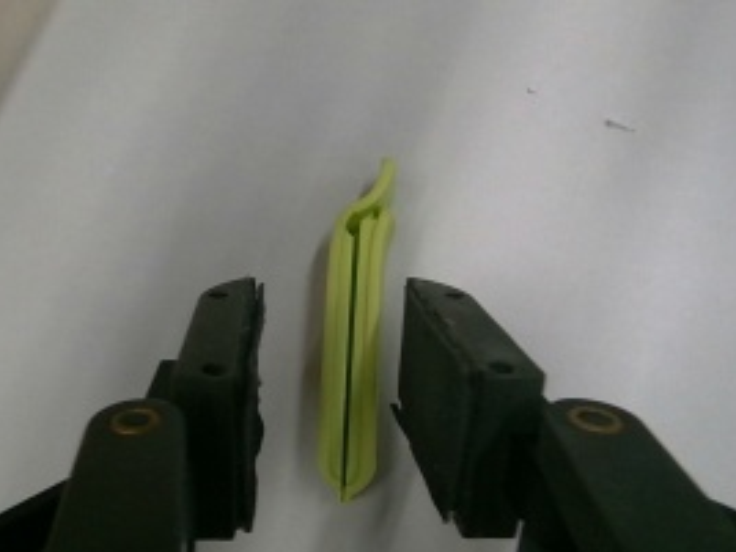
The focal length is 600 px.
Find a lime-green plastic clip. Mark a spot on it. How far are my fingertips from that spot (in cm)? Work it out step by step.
Where the fingertips would meet: pixel (345, 363), depth ~ 11.2 cm
Lime-green plastic clip: pixel (366, 226), depth ~ 11.7 cm
Forward = object depth - fingertip depth = 11.7 - 11.2 = 0.5 cm
Right of the fingertips ~ 0.5 cm
Down from the fingertips ~ -2.7 cm
Total distance = sqrt(forward**2 + right**2 + down**2) = sqrt(0.5**2 + 0.5**2 + (-2.7)**2) = 2.8 cm
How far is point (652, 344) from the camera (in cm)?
11.3
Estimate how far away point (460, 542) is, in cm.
11.1
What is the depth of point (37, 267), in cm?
13.9
